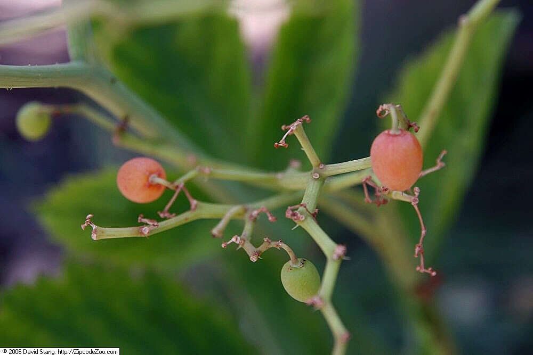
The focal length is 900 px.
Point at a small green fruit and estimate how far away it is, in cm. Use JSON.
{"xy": [300, 280], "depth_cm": 12.2}
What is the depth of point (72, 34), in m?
0.15
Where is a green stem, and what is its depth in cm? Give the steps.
Location: (195, 215)
Endpoints: (93, 238), (300, 195)
Size in the image = sqrt((300 - 93)^2 + (238 - 195)^2) = 211 px
Actual size ≈ 3.3 cm
Distance from the camera = focal length * actual size / size in the image = 900 * 3.3 / 211 = 14.1 cm
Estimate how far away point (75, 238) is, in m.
0.20
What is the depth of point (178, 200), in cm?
20.1
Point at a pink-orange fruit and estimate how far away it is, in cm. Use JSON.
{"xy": [396, 159], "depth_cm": 12.1}
